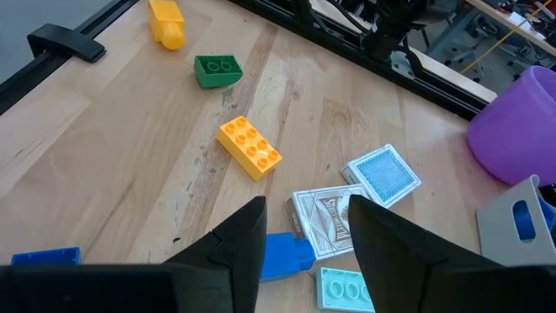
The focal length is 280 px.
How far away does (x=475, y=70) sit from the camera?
281.8cm

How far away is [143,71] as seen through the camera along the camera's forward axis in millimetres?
302

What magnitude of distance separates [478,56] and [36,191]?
11.534 ft

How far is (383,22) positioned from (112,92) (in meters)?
0.402

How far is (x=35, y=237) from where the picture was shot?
189 mm

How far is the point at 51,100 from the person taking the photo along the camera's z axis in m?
0.245

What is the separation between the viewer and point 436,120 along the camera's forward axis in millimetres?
494

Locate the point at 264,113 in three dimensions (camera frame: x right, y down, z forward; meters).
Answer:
(-0.019, -0.053, 0.339)

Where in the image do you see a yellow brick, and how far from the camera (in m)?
[249, 149], 0.272 m

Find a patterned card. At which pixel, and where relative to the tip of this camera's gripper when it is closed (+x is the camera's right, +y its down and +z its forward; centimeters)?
[326, 223], offset (3.3, 4.3, 15.4)

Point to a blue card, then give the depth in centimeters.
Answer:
(382, 176), 33.1 centimeters

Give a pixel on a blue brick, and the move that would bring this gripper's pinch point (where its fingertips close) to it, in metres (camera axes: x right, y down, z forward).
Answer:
(285, 255), offset (-0.006, 0.058, 0.110)

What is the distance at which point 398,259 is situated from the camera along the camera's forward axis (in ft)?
0.225

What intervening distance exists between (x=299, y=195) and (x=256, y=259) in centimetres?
18.8

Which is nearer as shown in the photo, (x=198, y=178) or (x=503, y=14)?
(x=198, y=178)

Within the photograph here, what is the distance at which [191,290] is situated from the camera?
3.9cm

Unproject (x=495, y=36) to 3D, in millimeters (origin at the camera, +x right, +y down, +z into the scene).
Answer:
(2044, -1149, 2645)

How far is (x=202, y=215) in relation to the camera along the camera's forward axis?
0.242m

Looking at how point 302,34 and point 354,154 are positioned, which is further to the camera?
point 302,34

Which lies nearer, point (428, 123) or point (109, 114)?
point (109, 114)

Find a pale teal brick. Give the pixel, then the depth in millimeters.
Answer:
(346, 289), 242 millimeters

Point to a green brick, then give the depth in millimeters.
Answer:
(217,70), 318 millimeters
